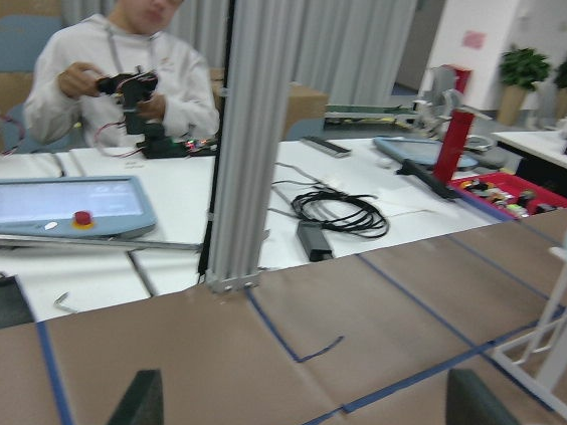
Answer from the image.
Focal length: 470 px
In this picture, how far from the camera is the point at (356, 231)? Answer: ~1022 millimeters
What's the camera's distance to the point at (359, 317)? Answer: ~637 millimeters
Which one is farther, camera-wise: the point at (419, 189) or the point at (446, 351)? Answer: the point at (419, 189)
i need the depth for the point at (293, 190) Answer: ~1160 millimeters
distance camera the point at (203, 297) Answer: ~606 millimeters
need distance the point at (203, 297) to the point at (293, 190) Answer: ~593 millimeters
